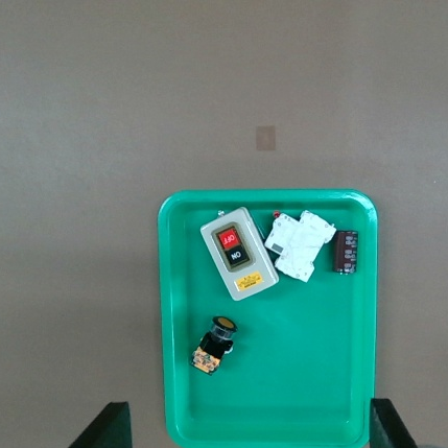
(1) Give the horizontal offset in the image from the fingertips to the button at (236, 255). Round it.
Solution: It's 4 centimeters left.
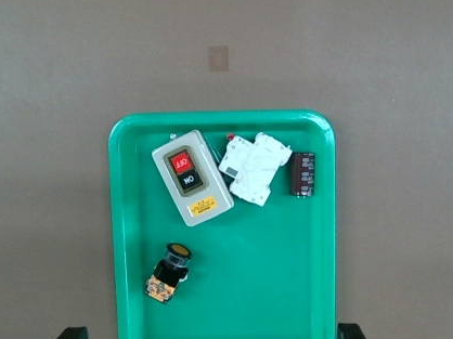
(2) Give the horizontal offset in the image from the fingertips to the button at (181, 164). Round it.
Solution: It's 6 centimeters left.
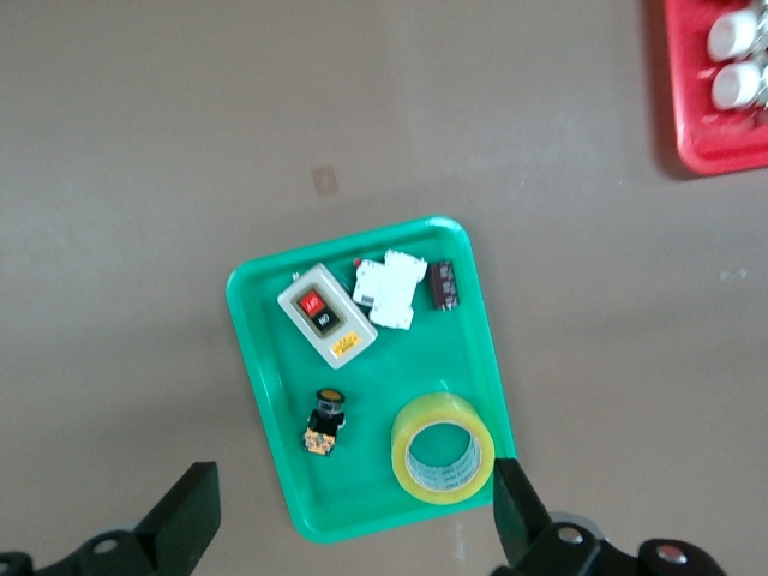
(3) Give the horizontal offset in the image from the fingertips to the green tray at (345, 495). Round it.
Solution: It's 4 centimeters left.
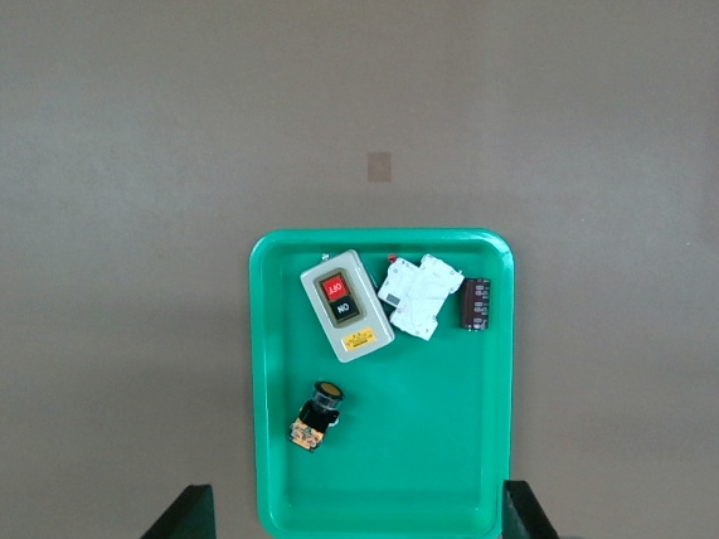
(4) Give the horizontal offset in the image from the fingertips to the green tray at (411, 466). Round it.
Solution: It's 3 centimeters right.
